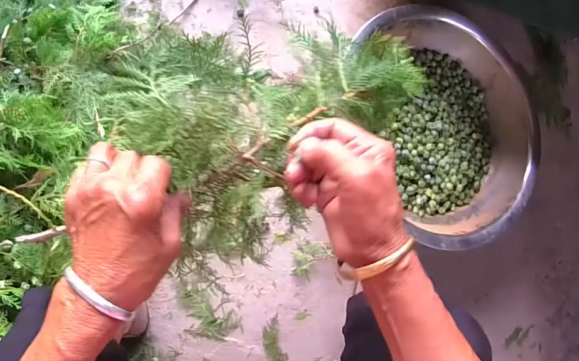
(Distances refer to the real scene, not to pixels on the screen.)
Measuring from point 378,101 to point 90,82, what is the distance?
490 millimetres

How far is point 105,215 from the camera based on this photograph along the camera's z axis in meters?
0.218

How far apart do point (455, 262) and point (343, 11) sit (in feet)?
2.065

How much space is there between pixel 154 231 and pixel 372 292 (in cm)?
16.9

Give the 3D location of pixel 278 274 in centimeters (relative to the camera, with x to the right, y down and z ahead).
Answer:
(-1.8, 18.0, 72.8)

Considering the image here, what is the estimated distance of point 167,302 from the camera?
68.9 centimetres

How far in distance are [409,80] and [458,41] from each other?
1.523 ft

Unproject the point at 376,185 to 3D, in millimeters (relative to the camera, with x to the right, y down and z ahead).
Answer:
(59, 4, 257)

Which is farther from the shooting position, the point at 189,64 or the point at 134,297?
the point at 189,64

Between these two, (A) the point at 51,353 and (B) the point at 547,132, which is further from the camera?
(B) the point at 547,132

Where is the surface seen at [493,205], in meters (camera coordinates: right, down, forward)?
(0.426, 0.053, 0.721)

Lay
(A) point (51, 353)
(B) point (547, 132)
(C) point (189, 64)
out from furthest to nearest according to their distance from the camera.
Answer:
(B) point (547, 132)
(C) point (189, 64)
(A) point (51, 353)

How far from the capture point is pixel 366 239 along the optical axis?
26.6cm

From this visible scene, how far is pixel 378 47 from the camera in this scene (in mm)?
394

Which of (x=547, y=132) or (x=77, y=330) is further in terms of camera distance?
(x=547, y=132)

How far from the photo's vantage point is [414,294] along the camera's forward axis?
10.37 inches

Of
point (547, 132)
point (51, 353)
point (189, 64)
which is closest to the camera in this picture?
point (51, 353)

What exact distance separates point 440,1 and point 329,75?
0.643 m

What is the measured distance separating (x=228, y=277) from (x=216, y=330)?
0.109 m

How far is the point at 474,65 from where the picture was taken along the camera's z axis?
775mm

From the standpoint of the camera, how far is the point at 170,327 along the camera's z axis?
27.03 inches

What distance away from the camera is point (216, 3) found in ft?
2.444

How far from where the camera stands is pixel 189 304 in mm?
692
